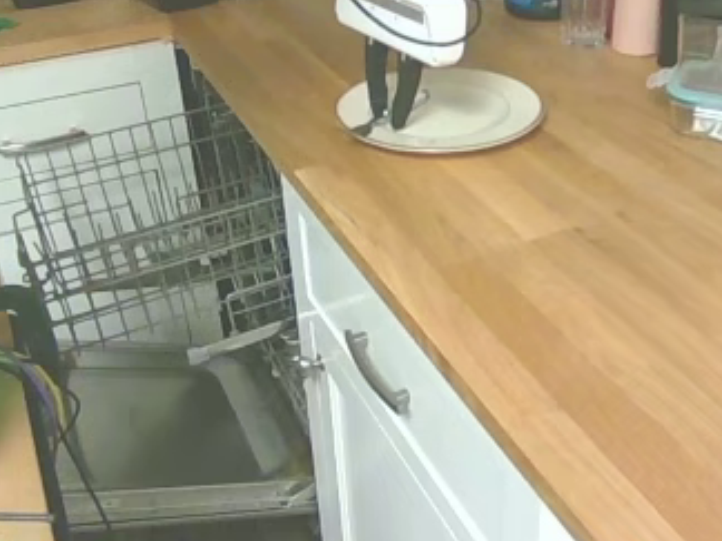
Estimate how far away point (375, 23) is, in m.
0.998
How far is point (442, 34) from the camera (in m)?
0.918
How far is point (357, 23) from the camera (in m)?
1.026
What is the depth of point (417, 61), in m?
0.981
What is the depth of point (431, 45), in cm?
92.6
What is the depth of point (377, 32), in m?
0.998
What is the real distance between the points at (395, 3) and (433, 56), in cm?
8.5
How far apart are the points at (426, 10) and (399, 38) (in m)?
0.068
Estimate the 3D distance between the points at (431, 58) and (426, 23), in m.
0.038
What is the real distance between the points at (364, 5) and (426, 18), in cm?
11.9
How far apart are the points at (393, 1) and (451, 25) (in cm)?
8.6
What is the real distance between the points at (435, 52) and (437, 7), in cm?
4.6
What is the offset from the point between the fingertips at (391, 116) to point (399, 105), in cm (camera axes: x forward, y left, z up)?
-4.0, -1.3, 1.0
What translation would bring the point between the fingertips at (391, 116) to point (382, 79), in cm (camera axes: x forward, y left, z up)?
-0.3, 1.0, 4.5
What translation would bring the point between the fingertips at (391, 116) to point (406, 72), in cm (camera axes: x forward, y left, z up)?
-6.3, -2.2, 4.5
